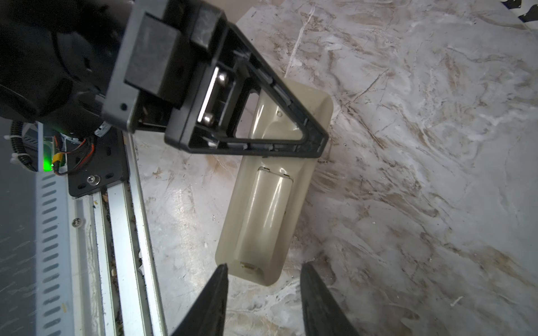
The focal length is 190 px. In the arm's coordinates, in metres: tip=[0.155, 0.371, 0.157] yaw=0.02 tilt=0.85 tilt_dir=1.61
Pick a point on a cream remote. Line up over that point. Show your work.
Cream remote: at (270, 189)
Where the gripper would land: (263, 267)
Offset right in the picture ≈ 0.005 m
Offset up in the picture ≈ 0.044 m
Picture right, in the arm's axes = (cos(yaw), sin(yaw)) = (cos(0.02), sin(0.02)) = (1.000, 0.020)
Picture up, in the arm's axes = (-sin(yaw), cos(yaw)) = (-0.020, 1.000)
Move = offset right × picture right + offset up × picture up = 0.005 × (1.000, 0.020) + 0.044 × (-0.020, 1.000) = (0.004, 0.044) m
New position = tip + move = (0.155, 0.371) + (0.004, 0.044) = (0.159, 0.415) m
Distance to move = √(0.004² + 0.044²) = 0.044 m
Lined up to begin with (within 0.02 m)? 0.044 ≥ 0.02, so no
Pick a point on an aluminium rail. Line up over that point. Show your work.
Aluminium rail: at (121, 233)
Where the gripper would land: (263, 267)
Offset right in the picture ≈ -0.178 m
Offset up in the picture ≈ 0.028 m
Picture right, in the arm's axes = (cos(yaw), sin(yaw)) = (cos(0.02), sin(0.02)) = (1.000, 0.020)
Picture up, in the arm's axes = (-sin(yaw), cos(yaw)) = (-0.020, 1.000)
Move = offset right × picture right + offset up × picture up = -0.178 × (1.000, 0.020) + 0.028 × (-0.020, 1.000) = (-0.179, 0.024) m
New position = tip + move = (0.155, 0.371) + (-0.179, 0.024) = (-0.024, 0.395) m
Distance to move = √((-0.179)² + 0.024²) = 0.181 m
Lined up to begin with (within 0.02 m)? 0.181 ≥ 0.02, so no
